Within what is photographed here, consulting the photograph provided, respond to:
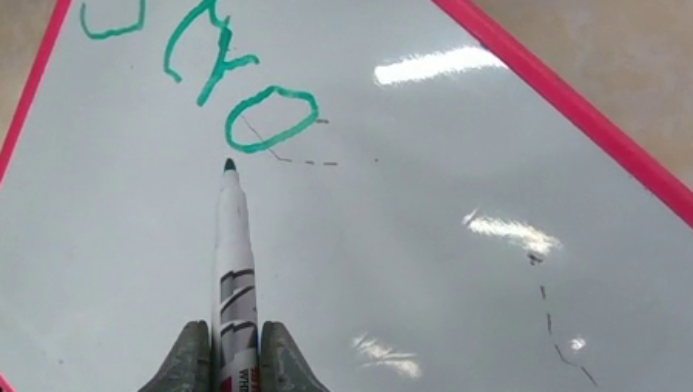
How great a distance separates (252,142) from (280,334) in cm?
11.1

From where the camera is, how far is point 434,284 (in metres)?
0.21

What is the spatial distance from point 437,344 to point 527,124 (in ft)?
0.24

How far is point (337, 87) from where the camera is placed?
208 mm

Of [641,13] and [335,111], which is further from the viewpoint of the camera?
[641,13]

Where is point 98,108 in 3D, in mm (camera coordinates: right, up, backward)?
(-96, 34, -251)

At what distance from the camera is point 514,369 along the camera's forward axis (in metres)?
0.21

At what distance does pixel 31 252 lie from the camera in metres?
0.29

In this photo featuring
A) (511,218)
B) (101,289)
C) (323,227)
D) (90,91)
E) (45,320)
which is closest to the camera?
(511,218)

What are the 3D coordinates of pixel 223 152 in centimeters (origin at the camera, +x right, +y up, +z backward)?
(-4.4, 1.5, -23.1)

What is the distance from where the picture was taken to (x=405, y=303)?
0.22m

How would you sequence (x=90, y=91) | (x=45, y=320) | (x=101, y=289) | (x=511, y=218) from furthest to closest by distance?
(x=45, y=320) > (x=101, y=289) > (x=90, y=91) > (x=511, y=218)

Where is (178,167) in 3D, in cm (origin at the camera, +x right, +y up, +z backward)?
(-6.2, 1.0, -24.1)

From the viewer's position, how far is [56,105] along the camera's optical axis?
0.851 feet

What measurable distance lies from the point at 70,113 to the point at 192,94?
6.2cm

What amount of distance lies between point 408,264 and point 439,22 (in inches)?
2.86

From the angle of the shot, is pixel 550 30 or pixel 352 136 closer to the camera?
pixel 352 136

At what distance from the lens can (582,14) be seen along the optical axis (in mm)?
423

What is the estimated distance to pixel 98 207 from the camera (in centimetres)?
26.4

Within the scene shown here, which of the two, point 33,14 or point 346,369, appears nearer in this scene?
point 346,369

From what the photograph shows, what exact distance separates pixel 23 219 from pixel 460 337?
19.9cm

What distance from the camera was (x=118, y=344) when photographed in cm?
28.1

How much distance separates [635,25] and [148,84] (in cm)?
30.7
